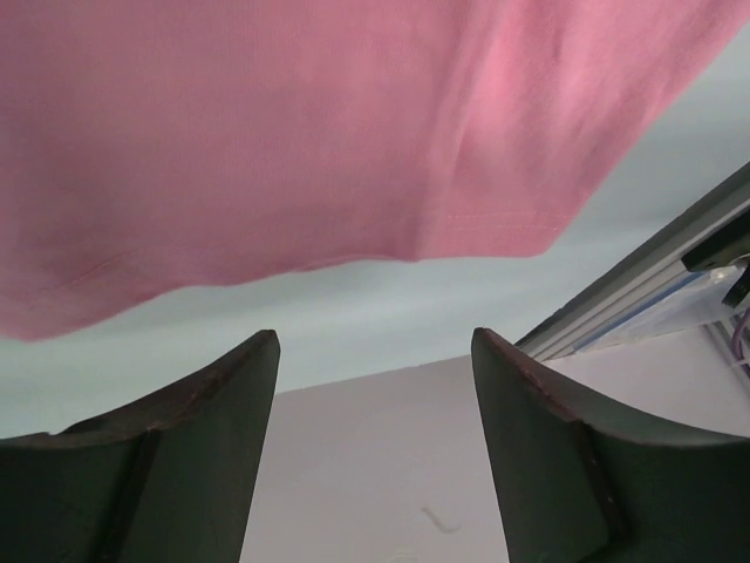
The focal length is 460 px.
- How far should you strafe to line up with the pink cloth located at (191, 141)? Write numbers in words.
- Left: four centimetres.
